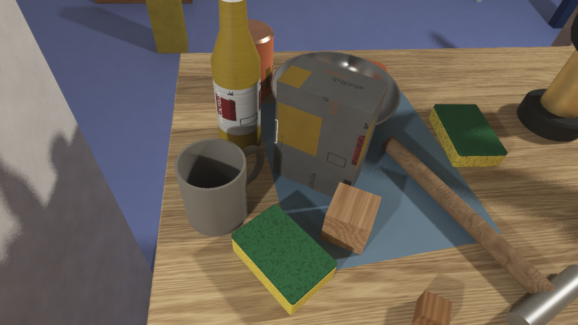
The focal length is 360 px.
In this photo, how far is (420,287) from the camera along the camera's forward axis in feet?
1.314

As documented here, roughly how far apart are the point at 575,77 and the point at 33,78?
0.871m

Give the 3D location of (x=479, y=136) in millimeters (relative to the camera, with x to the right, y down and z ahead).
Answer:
(281, -39, 531)

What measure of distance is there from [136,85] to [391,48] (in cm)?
174.5

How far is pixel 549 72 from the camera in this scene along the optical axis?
71.8 cm

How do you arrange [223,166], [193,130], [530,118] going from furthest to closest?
1. [530,118]
2. [193,130]
3. [223,166]

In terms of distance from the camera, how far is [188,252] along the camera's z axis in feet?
1.354

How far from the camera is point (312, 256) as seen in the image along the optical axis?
38.1 centimetres

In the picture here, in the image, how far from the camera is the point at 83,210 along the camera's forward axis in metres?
0.795

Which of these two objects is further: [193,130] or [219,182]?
[193,130]

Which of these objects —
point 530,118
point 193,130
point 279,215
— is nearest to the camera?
point 279,215

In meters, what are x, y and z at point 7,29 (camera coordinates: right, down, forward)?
(-0.442, -0.209, 0.565)

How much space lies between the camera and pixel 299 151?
1.464 ft

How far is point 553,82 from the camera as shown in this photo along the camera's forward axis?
1.847ft

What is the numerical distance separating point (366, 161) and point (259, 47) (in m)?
0.229

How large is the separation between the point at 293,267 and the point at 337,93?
0.187m

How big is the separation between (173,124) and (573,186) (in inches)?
23.32

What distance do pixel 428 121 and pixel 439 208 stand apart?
0.177 metres

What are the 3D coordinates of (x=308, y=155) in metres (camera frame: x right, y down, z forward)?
(0.023, -0.009, 0.443)

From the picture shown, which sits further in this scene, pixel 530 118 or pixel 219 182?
pixel 530 118

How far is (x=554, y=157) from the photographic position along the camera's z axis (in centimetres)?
55.5

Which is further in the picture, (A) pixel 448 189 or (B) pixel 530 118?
(B) pixel 530 118

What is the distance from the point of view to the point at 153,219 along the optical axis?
1.529 metres
